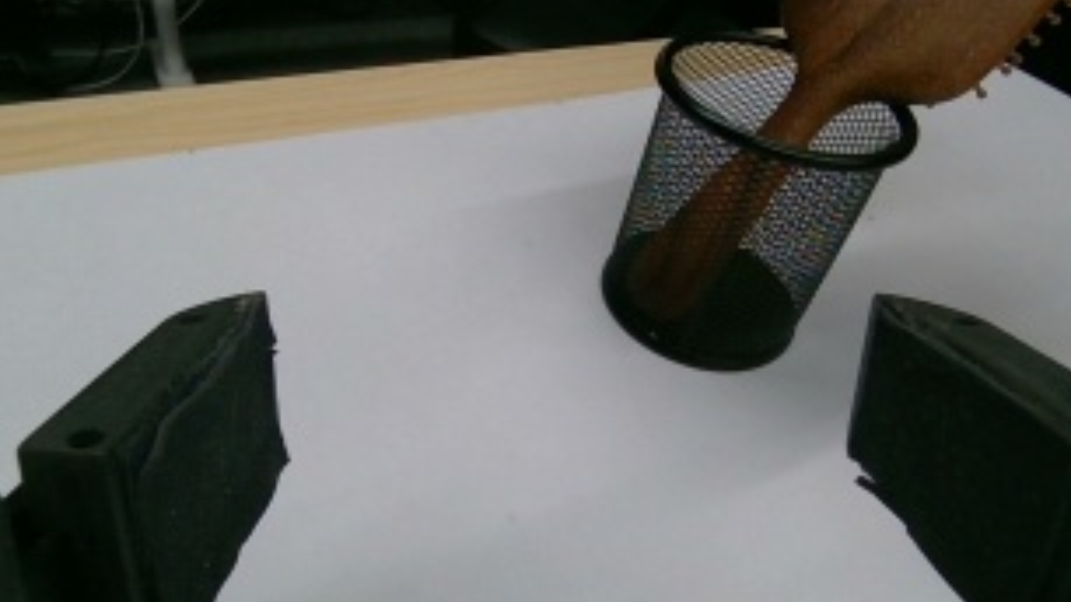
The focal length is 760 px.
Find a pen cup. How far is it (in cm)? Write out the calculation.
Location: (726, 75)
Opposite edges: (644, 154), (830, 257)
Size in pixels = √((830 − 644)² + (257 − 154)²) = 213 px
Physical size ≈ 7.5 cm
Depth = focal length × physical size / size in pixels = 760 × 7.5 / 213 = 26.8 cm
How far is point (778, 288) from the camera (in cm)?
27.2
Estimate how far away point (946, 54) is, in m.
0.251
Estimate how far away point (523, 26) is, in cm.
103.5
